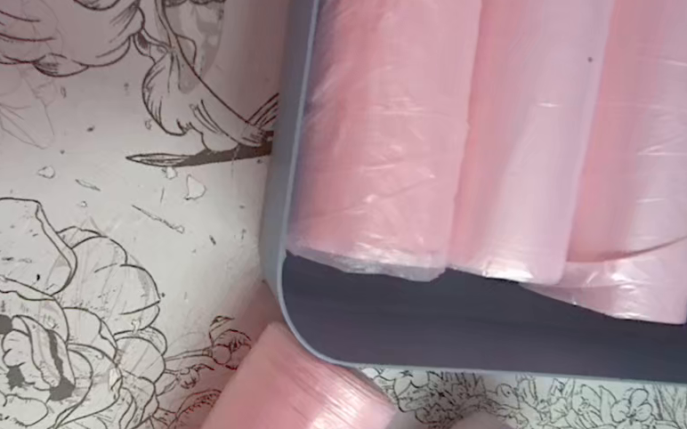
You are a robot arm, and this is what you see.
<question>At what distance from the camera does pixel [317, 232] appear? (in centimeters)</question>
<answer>Roughly 16.9 cm.</answer>
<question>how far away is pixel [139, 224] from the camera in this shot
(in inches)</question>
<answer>Roughly 7.4 in.</answer>
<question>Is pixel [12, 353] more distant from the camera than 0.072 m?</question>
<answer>Yes.</answer>
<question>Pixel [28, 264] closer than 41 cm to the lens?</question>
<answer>Yes.</answer>
